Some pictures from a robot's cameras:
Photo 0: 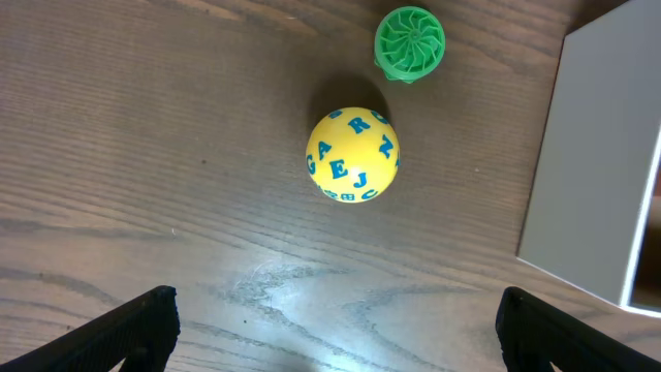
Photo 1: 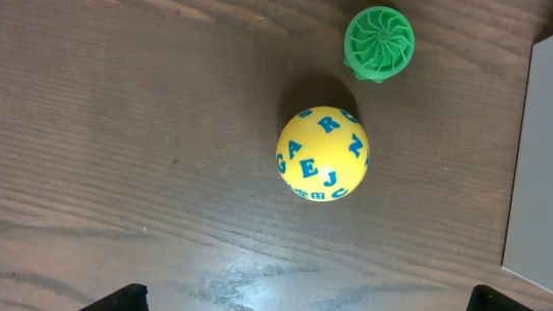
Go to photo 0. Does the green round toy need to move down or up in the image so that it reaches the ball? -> down
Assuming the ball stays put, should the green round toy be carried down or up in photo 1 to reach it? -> down
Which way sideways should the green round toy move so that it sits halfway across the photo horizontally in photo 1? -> left
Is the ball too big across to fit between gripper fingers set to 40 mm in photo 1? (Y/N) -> Y
